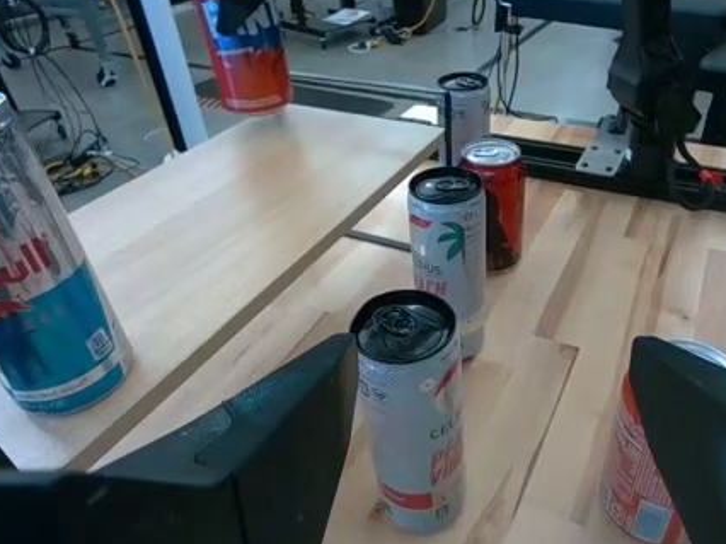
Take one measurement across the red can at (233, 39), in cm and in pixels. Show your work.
Actual span ≈ 6.2 cm
Edge pixels: (208, 47), (279, 27)
Span in the image = √((279 − 208)² + (47 − 27)²) = 74 px
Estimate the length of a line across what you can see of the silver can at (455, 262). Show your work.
Actual span ≈ 5.4 cm
Edge pixels: (413, 262), (484, 262)
Span in the image = 484 − 413 = 71 px
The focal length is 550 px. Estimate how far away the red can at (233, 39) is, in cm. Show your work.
Depth = focal length × actual span ÷ span in the image = 550 × 6.2 ÷ 74 = 46.1 cm
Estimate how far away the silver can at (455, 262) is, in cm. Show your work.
Depth = focal length × actual span ÷ span in the image = 550 × 5.4 ÷ 71 = 41.8 cm
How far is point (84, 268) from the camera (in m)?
0.238
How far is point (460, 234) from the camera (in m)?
0.392
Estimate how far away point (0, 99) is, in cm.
20.6
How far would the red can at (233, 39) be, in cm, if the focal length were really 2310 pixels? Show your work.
Depth = focal length × actual span ÷ span in the image = 2310 × 6.2 ÷ 74 = 193.5 cm
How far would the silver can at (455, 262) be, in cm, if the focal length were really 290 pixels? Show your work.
Depth = focal length × actual span ÷ span in the image = 290 × 5.4 ÷ 71 = 22.1 cm
